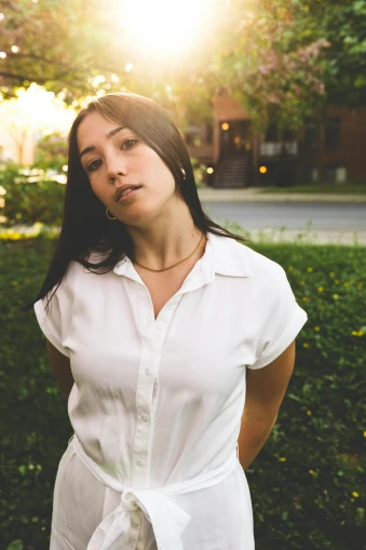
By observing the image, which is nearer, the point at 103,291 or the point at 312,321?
the point at 103,291

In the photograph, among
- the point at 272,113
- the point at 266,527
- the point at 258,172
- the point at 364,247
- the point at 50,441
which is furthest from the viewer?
the point at 258,172

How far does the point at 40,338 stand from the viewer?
570 cm

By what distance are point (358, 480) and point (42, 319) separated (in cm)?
288

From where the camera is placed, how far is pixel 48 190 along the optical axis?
10116mm

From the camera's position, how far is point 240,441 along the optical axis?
197 centimetres

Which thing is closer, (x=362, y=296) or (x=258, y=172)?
(x=362, y=296)

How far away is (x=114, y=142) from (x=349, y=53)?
62.2 feet

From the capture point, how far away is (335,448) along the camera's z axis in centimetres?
411

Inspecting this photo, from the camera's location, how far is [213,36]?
229 inches

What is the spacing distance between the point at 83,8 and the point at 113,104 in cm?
645

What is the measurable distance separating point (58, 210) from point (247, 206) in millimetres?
12449

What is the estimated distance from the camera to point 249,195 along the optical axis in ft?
90.1

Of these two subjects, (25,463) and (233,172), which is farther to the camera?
(233,172)

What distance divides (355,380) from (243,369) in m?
3.58

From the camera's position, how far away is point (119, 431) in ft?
5.06

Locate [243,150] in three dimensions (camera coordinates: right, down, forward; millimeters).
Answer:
(3894, -8050, 35746)

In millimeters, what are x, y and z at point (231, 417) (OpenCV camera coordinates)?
(137, 407, 1633)

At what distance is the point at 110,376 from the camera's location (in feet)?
4.93

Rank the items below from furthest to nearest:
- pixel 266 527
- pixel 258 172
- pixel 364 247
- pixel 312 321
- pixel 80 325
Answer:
1. pixel 258 172
2. pixel 364 247
3. pixel 312 321
4. pixel 266 527
5. pixel 80 325

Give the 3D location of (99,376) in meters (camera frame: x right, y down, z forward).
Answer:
(-0.23, 0.28, 1.52)

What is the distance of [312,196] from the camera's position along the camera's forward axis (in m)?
25.1

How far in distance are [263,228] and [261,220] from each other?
2425mm
